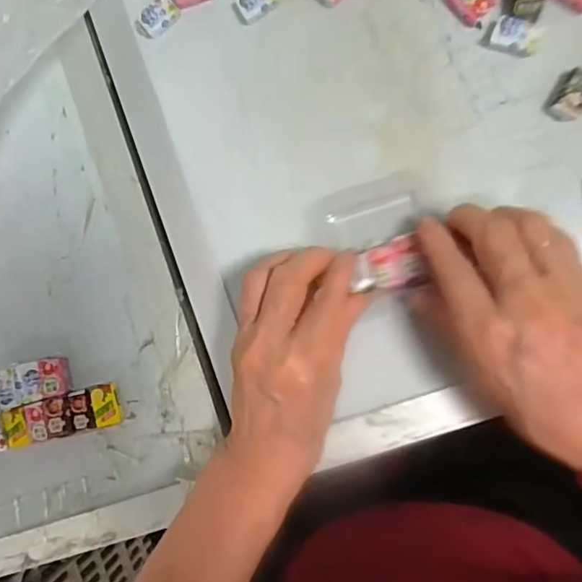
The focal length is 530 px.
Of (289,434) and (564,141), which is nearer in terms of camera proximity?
(289,434)

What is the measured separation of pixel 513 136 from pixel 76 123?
28.2 cm

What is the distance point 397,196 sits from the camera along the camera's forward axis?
31.9cm

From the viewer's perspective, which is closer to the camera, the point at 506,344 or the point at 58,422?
the point at 506,344

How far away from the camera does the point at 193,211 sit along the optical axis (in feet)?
1.106

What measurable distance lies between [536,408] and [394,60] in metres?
0.213

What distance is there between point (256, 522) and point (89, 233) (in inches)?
8.29

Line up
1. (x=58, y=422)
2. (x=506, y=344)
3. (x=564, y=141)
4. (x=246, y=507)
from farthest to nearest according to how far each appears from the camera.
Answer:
(x=58, y=422), (x=564, y=141), (x=246, y=507), (x=506, y=344)

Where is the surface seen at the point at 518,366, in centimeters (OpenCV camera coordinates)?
(10.6, 3.5, 25.3)

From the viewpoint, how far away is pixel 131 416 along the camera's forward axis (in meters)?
0.347

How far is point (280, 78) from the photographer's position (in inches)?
12.89

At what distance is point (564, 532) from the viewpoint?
42.7 centimetres

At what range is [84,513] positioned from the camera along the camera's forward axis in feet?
1.159

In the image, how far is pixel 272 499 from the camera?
0.288 m

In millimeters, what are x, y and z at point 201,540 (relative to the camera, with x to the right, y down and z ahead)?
(-47, 130, 281)

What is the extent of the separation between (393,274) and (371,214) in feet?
0.128

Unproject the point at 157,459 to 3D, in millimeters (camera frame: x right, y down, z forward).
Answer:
(-87, 110, 347)

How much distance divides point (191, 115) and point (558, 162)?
0.733ft

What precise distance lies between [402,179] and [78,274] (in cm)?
22.0

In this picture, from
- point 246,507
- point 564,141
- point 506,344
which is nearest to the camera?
point 506,344

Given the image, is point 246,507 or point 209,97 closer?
point 246,507

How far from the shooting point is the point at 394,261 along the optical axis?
1.027ft

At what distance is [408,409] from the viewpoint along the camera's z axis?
320 mm
